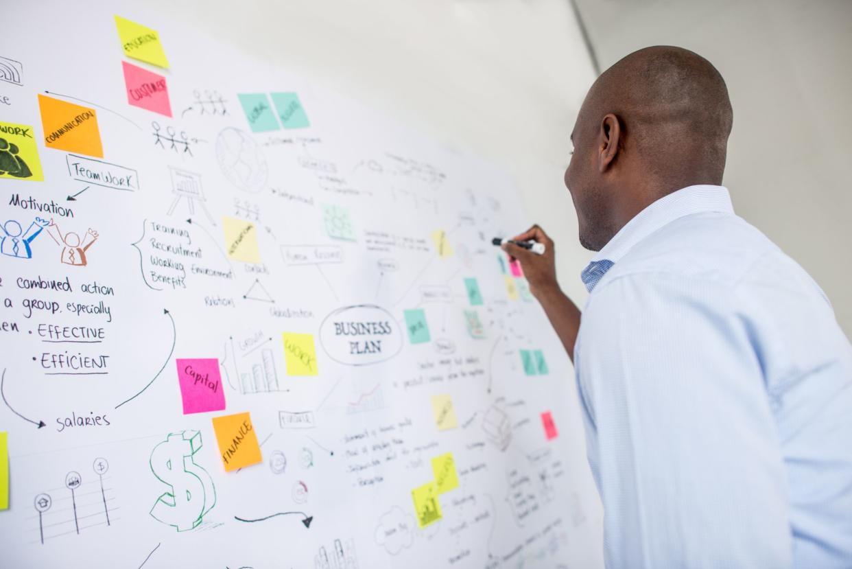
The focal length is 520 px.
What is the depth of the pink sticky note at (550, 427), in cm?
143.1
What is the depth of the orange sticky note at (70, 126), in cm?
70.2
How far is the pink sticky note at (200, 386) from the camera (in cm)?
74.1
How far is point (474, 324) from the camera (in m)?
1.283
